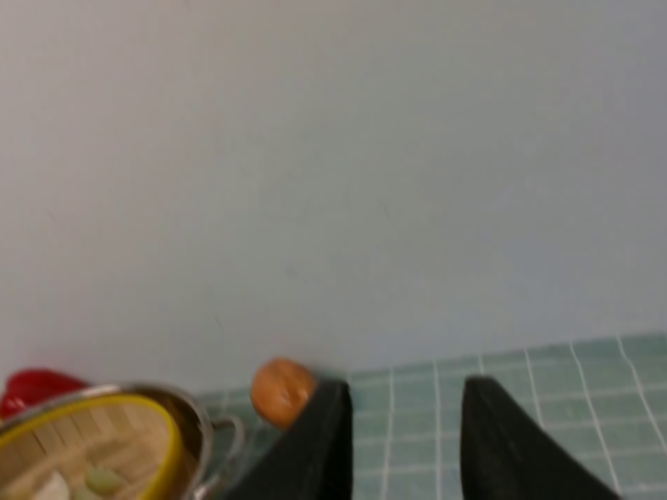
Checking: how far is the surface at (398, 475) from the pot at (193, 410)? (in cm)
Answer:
19.7
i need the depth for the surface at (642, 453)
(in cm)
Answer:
49.3
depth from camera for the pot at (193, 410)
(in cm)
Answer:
59.1
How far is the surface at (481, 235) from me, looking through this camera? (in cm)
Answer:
59.7
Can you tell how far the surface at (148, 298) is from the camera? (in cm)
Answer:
68.8
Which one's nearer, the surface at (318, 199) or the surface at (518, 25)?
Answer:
surface at (518, 25)
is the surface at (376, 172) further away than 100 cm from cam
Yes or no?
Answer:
no
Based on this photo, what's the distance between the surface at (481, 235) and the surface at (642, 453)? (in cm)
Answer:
23.4
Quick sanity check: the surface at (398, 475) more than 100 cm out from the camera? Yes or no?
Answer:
no
